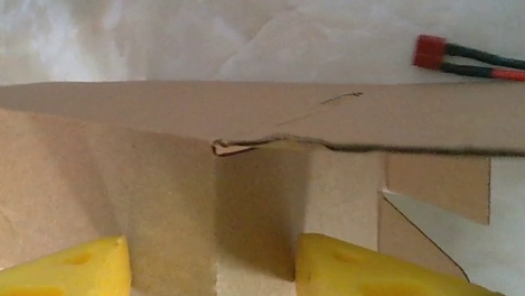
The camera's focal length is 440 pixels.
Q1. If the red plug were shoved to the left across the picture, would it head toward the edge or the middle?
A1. The middle

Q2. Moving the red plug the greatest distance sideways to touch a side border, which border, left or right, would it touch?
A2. Left

